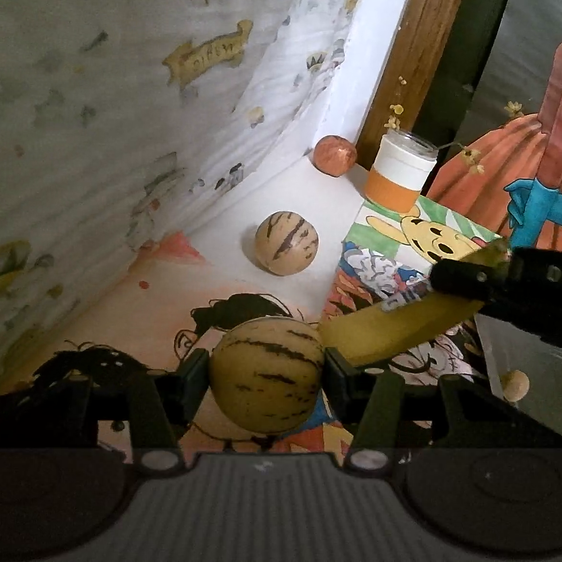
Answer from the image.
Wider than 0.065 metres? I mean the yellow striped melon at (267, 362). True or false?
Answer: False.
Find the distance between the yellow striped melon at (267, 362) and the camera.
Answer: 0.127 metres.
